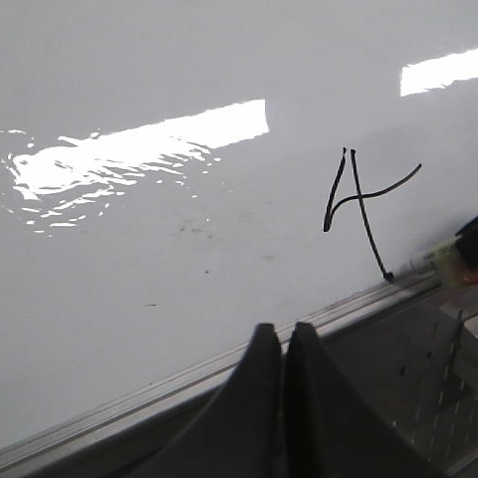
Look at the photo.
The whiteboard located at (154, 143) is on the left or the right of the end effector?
left
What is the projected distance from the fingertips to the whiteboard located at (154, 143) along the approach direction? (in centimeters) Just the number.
24.5
